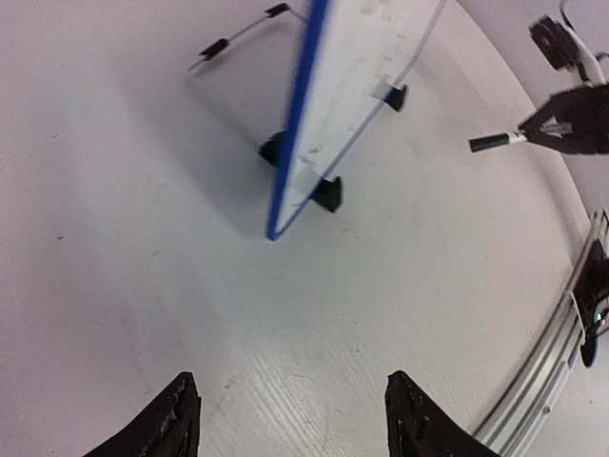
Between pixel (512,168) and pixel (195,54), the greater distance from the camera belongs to pixel (512,168).
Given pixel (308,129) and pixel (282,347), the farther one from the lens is pixel (282,347).
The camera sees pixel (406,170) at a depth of 30.6 cm.
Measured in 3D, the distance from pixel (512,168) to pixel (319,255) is 34.5 cm.
